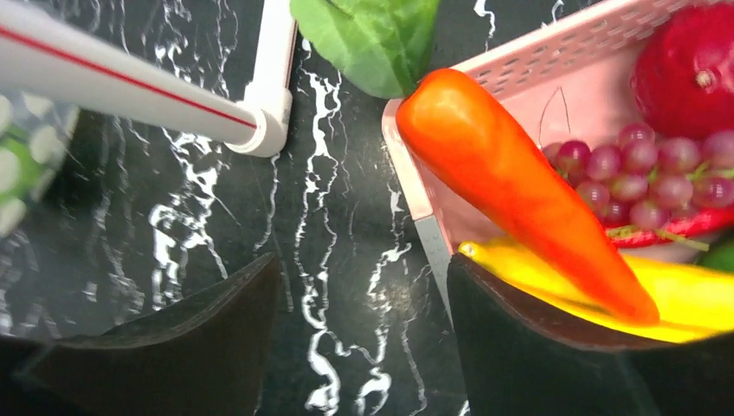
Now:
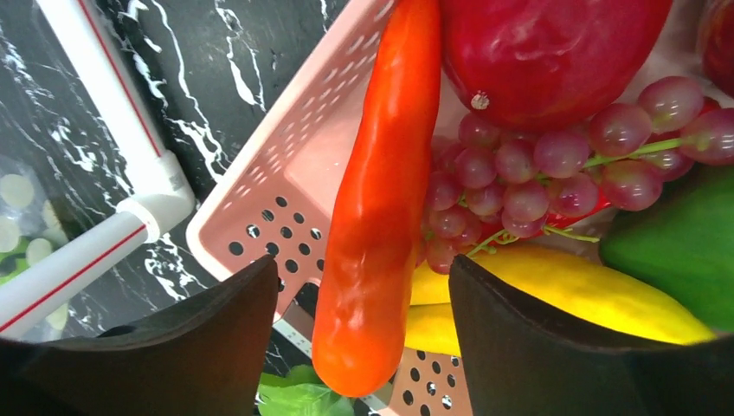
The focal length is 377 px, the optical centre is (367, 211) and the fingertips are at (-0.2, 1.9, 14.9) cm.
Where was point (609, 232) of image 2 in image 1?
[715, 244]
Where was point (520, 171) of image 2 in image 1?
[690, 156]
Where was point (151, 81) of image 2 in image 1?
[305, 37]
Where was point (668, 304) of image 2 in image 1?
out of view
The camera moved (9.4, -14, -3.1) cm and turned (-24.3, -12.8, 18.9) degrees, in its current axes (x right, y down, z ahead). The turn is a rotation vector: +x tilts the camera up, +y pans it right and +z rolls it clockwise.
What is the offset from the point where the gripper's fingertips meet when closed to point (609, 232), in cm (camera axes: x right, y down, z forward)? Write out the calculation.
In image 1: (715, 244)
Lens distortion: small
With the camera's turn undone = (715, 244) rotated by (24.3, 12.8, -18.9) degrees = (951, -134)
Shift in y = -134 - 232 = -366 px
Pixels from centre = -134 - 211 = -345 px
Depth = (focal length * move down - pixels from centre * move ahead) / shift = (377 * (-14) - (-345) * (-3.1)) / (-366) = (-5278 - 1069.5) / (-366) = -6347.5 / (-366) = 17.3 cm
Right of the camera ≈ 11.3 cm
Down from the camera ≈ 1.0 cm
Offset = (right, down, depth) - fingertips = (11.3, 1.0, 17.3) - (-0.2, 1.9, 14.9) = (11.5, -0.9, 2.4) cm
Between the fingers? no
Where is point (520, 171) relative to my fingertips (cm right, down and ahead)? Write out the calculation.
In image 1: (690, 156)
Lens distortion: small
With the camera's turn undone = (690, 156) rotated by (24.3, 12.8, -18.9) degrees = (925, -288)
Shift in y = -288 - 171 = -459 px
Pixels from centre = -288 - 211 = -499 px
Depth = (focal length * move down - pixels from centre * move ahead) / shift = (377 * (-14) - (-499) * (-3.1)) / (-459) = (-5278 - 1546.9) / (-459) = -6824.9 / (-459) = 14.9 cm
Right of the camera = (x - centre x) * depth / focal length = (520 - 367) * 14.9 / 377 = 6.0 cm
Down from the camera = (y - centre y) * depth / focal length = (171 - 211) * 14.9 / 377 = -1.6 cm
Offset = (right, down, depth) - fingertips = (6.0, -1.6, 14.9) - (-0.2, 1.9, 14.9) = (6.2, -3.5, 0.0) cm
Between the fingers? no
